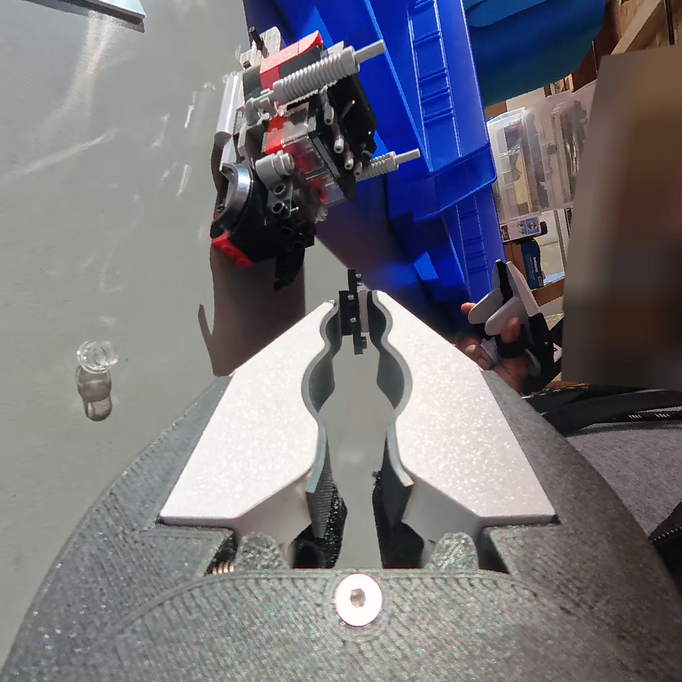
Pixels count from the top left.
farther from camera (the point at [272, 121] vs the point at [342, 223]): The point at [342, 223]
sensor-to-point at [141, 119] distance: 11.9cm
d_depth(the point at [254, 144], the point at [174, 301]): 2.6cm
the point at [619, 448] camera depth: 30.2cm
